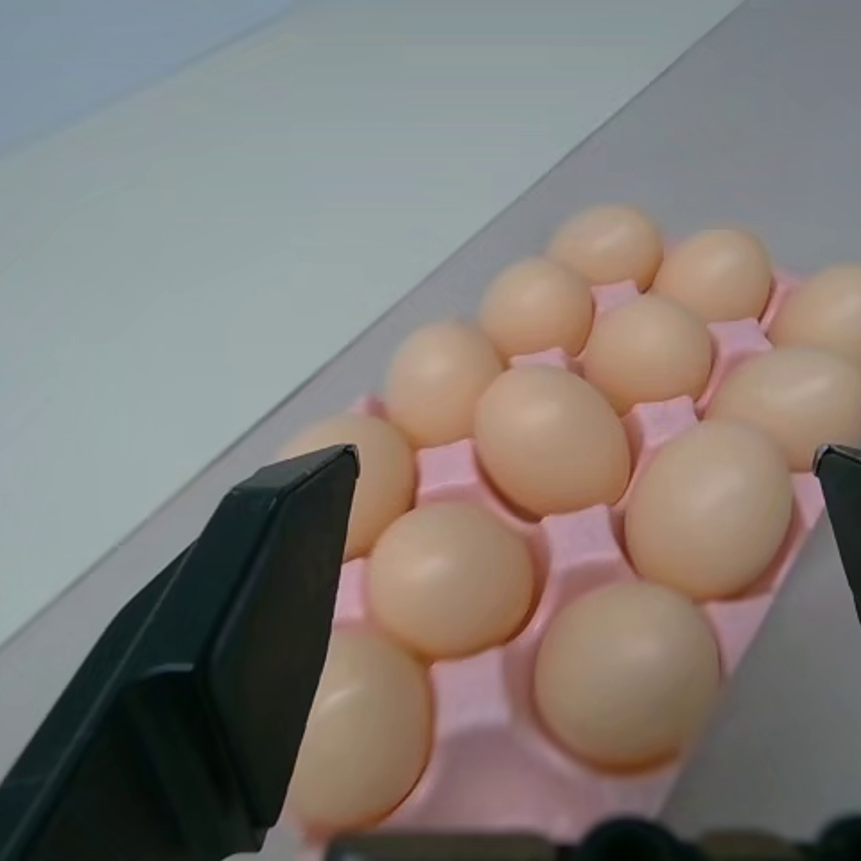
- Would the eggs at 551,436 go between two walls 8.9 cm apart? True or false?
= true
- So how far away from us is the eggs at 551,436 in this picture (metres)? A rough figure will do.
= 0.18
